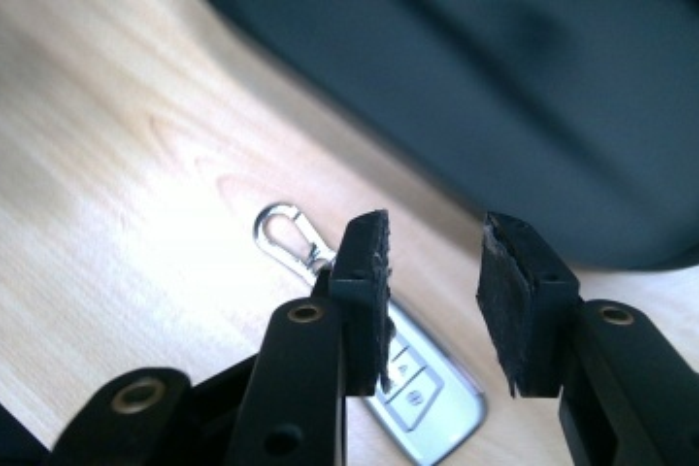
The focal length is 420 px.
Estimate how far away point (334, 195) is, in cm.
19.2
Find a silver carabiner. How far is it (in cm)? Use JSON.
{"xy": [305, 266], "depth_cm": 18.9}
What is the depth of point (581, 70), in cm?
19.4
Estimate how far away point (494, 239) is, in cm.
9.5
